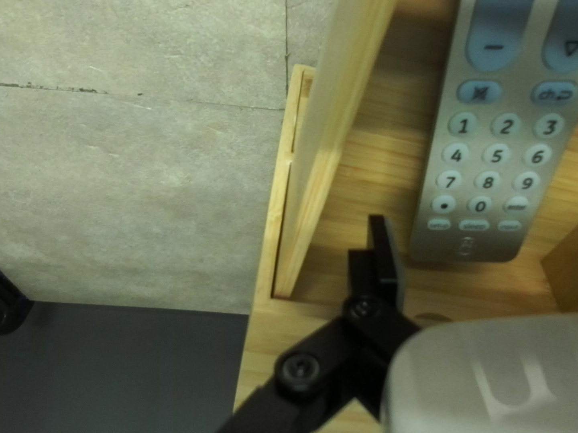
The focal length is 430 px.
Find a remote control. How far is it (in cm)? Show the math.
Position in the image: (503, 112)
Opposite edges: (437, 112), (567, 139)
Span in the image = √((567 − 437)² + (139 − 112)²) = 133 px
Physical span ≈ 4.7 cm
Depth = focal length × physical span ÷ span in the image = 430 × 4.7 ÷ 133 = 15.2 cm
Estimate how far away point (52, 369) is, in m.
0.489
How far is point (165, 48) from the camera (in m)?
0.251
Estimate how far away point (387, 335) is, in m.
0.098
